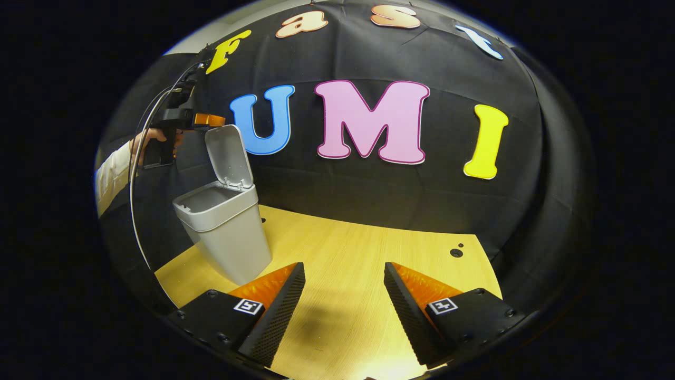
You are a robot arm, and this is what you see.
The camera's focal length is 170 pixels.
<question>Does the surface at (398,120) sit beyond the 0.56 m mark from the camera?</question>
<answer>no</answer>
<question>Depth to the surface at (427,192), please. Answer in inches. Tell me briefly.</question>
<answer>Measured from the camera, the surface at (427,192) is 20.5 in away.</answer>
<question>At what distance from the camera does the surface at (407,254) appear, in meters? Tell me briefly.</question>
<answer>From the viewpoint of this photo, the surface at (407,254) is 0.503 m away.</answer>
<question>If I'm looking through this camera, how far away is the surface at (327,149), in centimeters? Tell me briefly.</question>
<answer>Relative to the camera, the surface at (327,149) sits at a depth of 53.6 cm.</answer>
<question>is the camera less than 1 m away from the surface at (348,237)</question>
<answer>yes</answer>
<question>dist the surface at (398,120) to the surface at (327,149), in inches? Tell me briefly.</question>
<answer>Measured point to point, the surface at (398,120) and the surface at (327,149) are 9.7 in apart.</answer>
